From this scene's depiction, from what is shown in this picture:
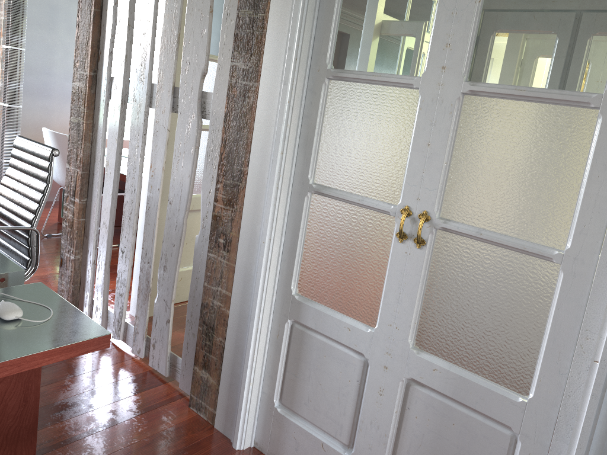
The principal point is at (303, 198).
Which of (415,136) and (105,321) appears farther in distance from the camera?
(105,321)

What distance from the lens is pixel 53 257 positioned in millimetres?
3954

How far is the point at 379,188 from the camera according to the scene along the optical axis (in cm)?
175

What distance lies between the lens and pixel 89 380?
2450 millimetres

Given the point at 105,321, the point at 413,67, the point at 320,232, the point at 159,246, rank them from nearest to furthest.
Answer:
the point at 413,67 < the point at 320,232 < the point at 105,321 < the point at 159,246

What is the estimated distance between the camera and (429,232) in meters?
1.62

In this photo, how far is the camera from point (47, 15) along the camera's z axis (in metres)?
5.19

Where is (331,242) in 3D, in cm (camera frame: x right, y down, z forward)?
(10, 16, 188)

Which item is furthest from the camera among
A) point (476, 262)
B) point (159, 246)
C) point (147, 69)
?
point (159, 246)

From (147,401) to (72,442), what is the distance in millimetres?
381

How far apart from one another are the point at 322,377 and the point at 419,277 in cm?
58

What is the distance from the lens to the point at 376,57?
1733mm

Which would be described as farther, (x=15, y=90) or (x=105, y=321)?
(x=15, y=90)

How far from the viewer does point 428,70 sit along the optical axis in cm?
160

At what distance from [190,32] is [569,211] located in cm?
170

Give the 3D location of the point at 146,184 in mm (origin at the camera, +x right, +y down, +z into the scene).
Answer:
(-911, -79, 3039)

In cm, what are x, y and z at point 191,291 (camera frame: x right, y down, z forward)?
(-51, 43, 238)

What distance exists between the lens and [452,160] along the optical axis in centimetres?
158

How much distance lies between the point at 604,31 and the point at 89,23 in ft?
8.01

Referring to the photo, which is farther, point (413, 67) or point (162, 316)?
point (162, 316)

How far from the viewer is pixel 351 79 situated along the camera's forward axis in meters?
1.79

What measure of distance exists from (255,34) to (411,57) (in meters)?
0.65

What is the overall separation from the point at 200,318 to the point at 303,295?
0.56 metres
